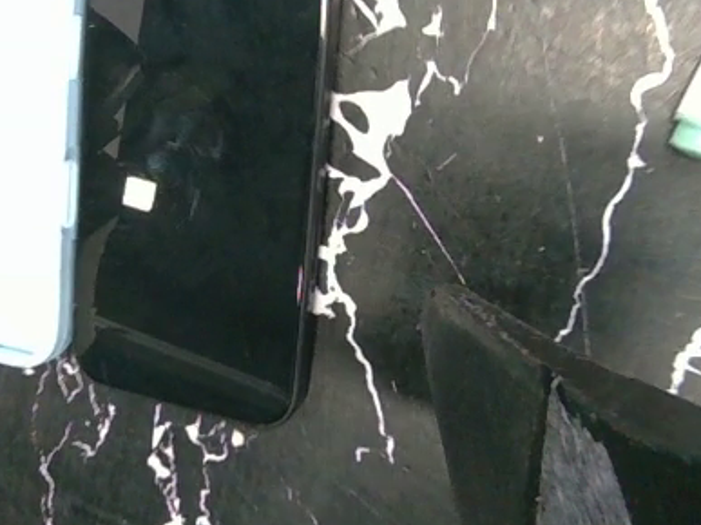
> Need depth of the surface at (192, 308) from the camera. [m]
0.209 meters.
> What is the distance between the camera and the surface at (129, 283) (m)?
0.215 meters.
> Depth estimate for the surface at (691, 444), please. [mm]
78 millimeters.
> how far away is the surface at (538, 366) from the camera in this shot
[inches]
4.1 inches.
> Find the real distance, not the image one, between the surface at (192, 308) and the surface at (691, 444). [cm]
15.0 centimeters.
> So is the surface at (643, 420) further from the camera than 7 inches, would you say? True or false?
False.
